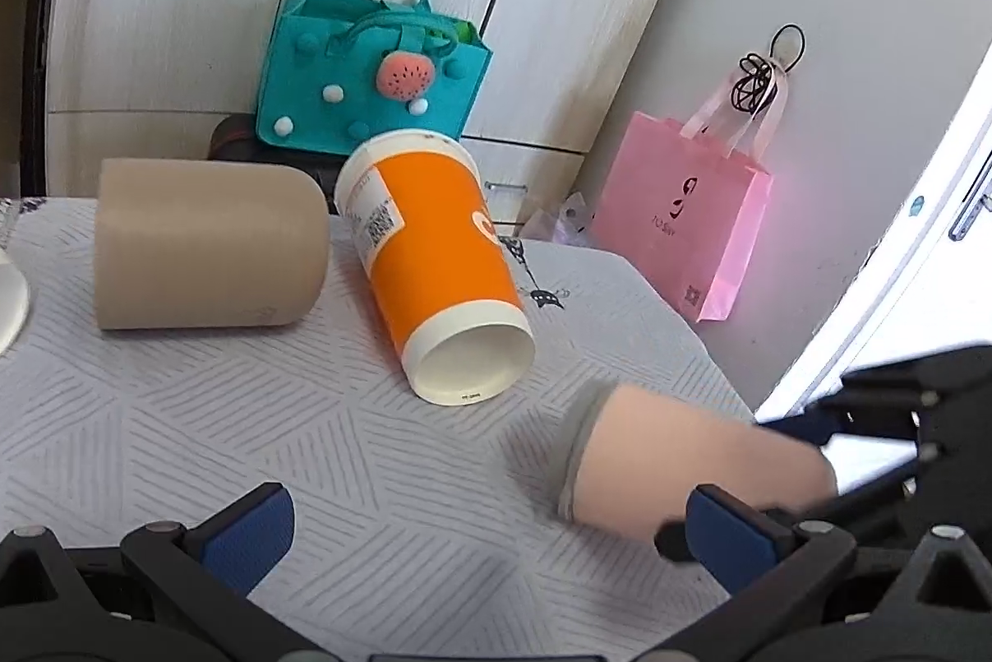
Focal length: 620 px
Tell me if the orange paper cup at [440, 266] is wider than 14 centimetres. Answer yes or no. No.
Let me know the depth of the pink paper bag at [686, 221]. About 93 centimetres.
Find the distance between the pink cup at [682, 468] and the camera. About 22 centimetres.
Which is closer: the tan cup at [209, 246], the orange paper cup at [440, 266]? The tan cup.
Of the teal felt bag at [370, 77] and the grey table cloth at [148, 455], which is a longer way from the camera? The teal felt bag.
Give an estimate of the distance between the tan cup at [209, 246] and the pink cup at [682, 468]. About 20 centimetres.
